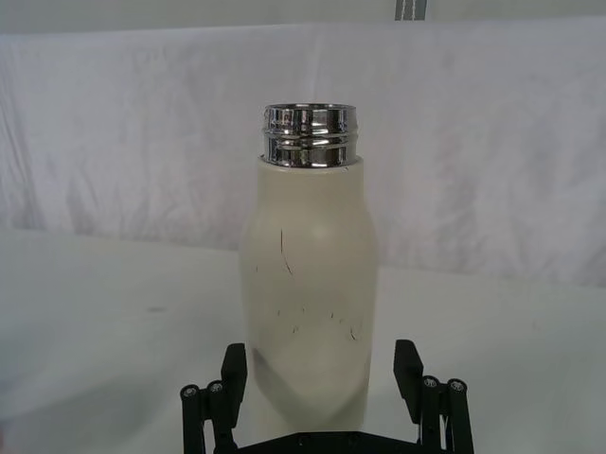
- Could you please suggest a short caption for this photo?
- Open cream bottle facing a gripper
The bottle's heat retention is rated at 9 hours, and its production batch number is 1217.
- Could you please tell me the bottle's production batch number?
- The bottle's production batch number is 1217.
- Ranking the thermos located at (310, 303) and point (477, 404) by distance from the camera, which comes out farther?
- point (477, 404)
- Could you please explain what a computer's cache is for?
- A cache keeps frequently used data close at hand so that the computer can get to it faster.
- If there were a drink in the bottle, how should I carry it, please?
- Keep it upright, since it's uncapped.
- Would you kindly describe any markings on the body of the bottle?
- It has several thin, dark scratch-like marks and small specks scattered over its surface.
